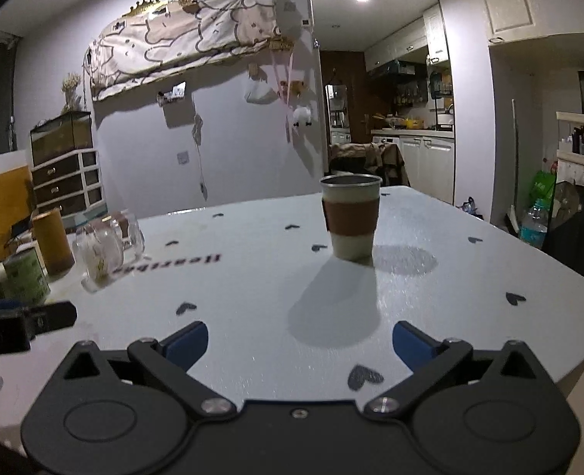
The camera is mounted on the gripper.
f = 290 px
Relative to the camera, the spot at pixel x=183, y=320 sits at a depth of 27.8 cm.
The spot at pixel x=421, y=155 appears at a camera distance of 218.7 cm.
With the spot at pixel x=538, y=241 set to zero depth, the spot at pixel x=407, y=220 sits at -61.8 cm.
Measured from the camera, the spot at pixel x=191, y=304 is 30.5 cm away.
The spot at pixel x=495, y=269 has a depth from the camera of 29.9 cm.
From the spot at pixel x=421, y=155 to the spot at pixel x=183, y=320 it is 239.3 cm.
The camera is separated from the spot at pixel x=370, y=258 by 37.0 cm.
